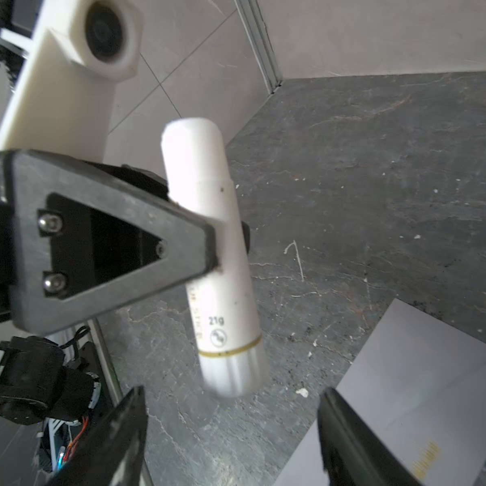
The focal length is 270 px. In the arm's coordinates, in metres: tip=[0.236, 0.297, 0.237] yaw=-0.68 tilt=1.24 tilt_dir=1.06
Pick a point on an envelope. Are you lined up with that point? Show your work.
Envelope: at (432, 387)
Spot straight below the gripper: (230, 398)
Error right in the picture ≈ 0.092 m
Error up in the picture ≈ 0.047 m
Picture right, in the arm's axes = (cos(yaw), sin(yaw)) = (cos(-0.68), sin(-0.68)) = (0.778, -0.629)
Picture up, in the arm's axes = (-sin(yaw), cos(yaw)) = (0.629, 0.778)
Move = error right · picture right + error up · picture up = 0.092 · (0.778, -0.629) + 0.047 · (0.629, 0.778) = (0.101, -0.021) m
Target = tip + move = (0.236, 0.297) + (0.101, -0.021) = (0.337, 0.276) m
Length of the move = √(0.101² + (-0.021)²) = 0.103 m
Lined up (within 0.02 m)? 0.103 ≥ 0.02, so no
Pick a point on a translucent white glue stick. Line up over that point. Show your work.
Translucent white glue stick: at (222, 301)
Spot straight below the gripper: (230, 398)
Error right in the picture ≈ 0.008 m (measured in the arm's xy plane; from this camera angle, the point appears left of the landing spot)
Error up in the picture ≈ 0.023 m
Picture right, in the arm's axes = (cos(yaw), sin(yaw)) = (cos(-0.68), sin(-0.68)) = (0.778, -0.629)
Picture up, in the arm's axes = (-sin(yaw), cos(yaw)) = (0.629, 0.778)
Move = error right · picture right + error up · picture up = 0.008 · (0.778, -0.629) + 0.023 · (0.629, 0.778) = (0.021, 0.013) m
Target = tip + move = (0.236, 0.297) + (0.021, 0.013) = (0.257, 0.310) m
Length of the move = √(0.021² + 0.013²) = 0.025 m
Lined up to begin with (within 0.02 m)? 0.025 ≥ 0.02, so no
